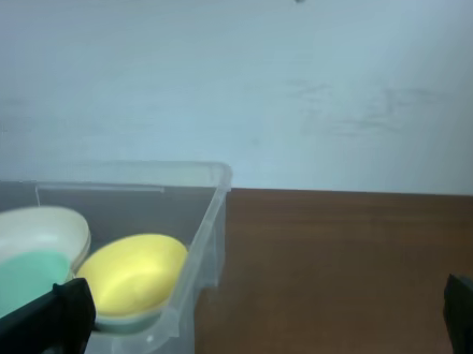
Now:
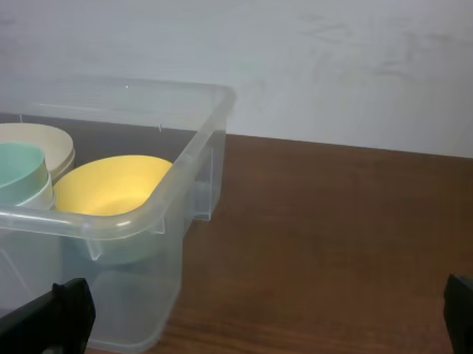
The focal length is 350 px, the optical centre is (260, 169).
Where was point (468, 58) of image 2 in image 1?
[444, 108]
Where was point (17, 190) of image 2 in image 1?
hidden
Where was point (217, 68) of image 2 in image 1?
[214, 130]
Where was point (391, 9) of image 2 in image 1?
[369, 70]
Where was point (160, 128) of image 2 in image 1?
[166, 201]
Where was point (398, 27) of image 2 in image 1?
[377, 85]
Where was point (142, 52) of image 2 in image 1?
[143, 120]
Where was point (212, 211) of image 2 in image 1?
[219, 277]
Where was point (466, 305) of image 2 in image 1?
on the gripper
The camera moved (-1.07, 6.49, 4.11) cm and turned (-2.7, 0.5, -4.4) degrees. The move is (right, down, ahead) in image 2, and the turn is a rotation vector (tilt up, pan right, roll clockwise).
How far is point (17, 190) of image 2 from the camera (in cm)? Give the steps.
Match in image 1: hidden, so can't triangulate
Depth by eye ≈ 23.3 cm
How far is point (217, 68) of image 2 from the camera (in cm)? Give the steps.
Match in image 1: (214, 130)
Lens distortion: small
With the camera's turn undone = (214, 130) rotated by (2.7, -0.5, 4.4) degrees = (214, 110)
Disparity in y = 110 - 68 = 42 px
Pixels from centre = 110 - 169 = -59 px
Depth = (focal length × move down - pixels from centre × move ahead) / disparity = (350 × 6.49 - (-59) × 4.11) / 42 = (2271.5 - (-242.49)) / 42 = 2513.99 / 42 = 59.9 cm
